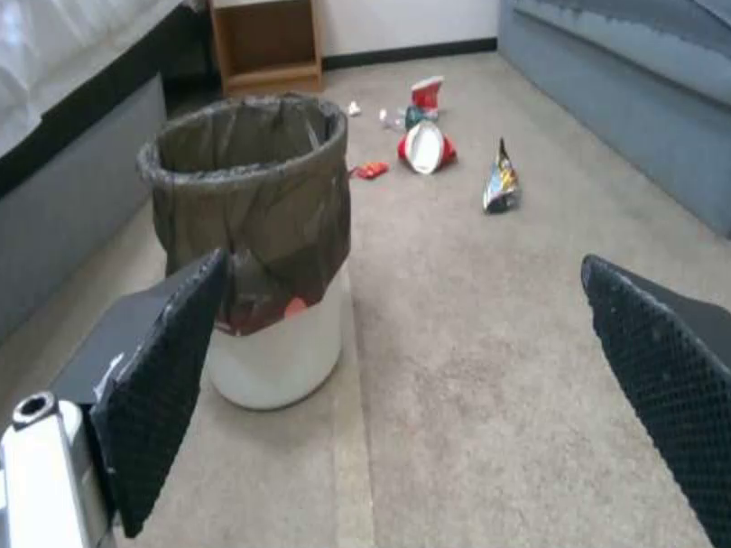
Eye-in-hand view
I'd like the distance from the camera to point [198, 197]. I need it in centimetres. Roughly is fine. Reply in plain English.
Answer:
From where the picture was taken, point [198, 197] is about 44 cm away.
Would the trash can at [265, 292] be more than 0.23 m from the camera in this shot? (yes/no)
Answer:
Yes
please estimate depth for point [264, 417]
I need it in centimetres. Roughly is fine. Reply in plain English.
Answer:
From the viewpoint of this photo, point [264, 417] is 55 cm away.
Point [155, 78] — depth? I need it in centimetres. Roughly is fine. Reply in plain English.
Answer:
Seen from the camera, point [155, 78] lies at a depth of 126 cm.
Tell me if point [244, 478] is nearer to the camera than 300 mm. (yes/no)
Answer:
No
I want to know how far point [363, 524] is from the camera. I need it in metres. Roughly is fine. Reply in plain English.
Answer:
The estimated depth of point [363, 524] from the camera is 0.44 m.
